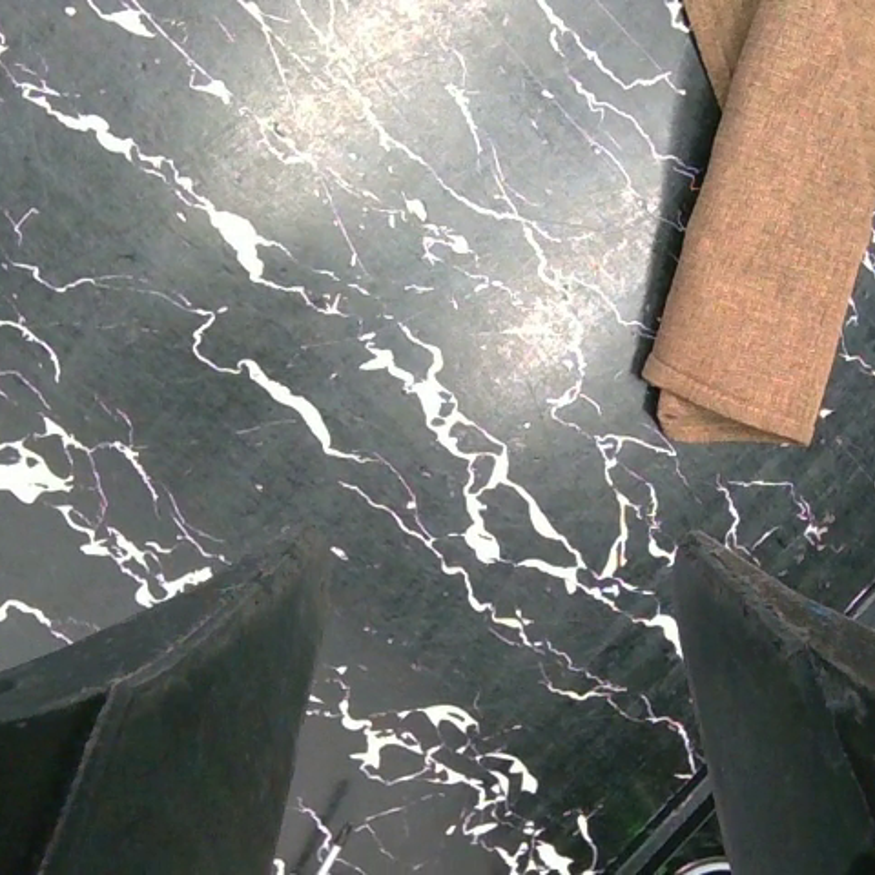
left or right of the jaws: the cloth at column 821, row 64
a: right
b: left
a: right
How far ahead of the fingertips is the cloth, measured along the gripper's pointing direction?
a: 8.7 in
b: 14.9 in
a: 8.7 in
